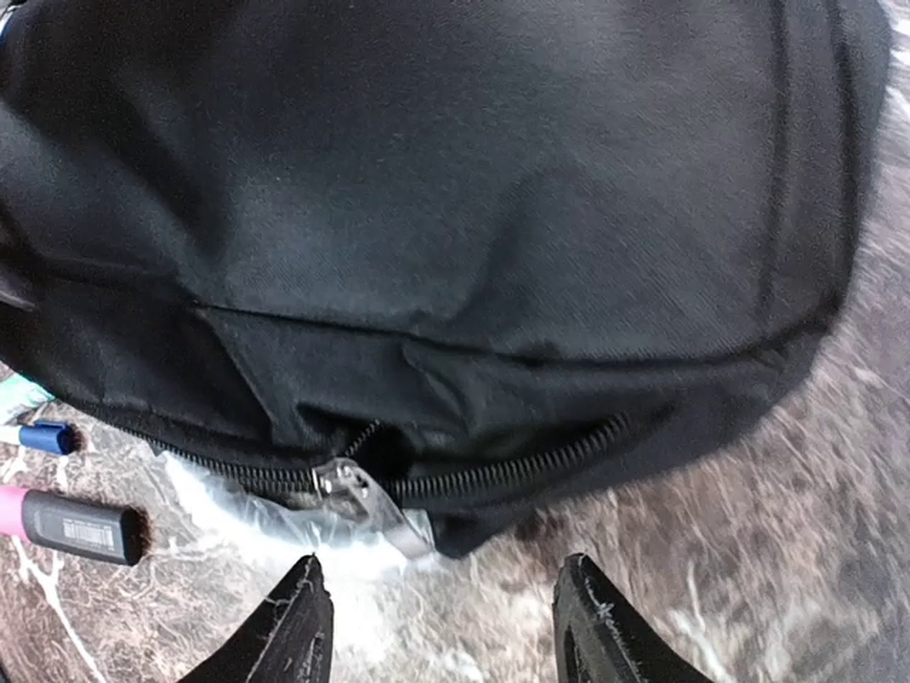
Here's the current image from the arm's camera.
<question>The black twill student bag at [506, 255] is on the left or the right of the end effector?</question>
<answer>right</answer>
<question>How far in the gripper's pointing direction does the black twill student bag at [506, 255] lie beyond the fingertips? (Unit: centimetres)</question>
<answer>3.2</answer>
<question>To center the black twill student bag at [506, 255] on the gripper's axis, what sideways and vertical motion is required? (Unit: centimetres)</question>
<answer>right: 1.2, up: 6.1</answer>
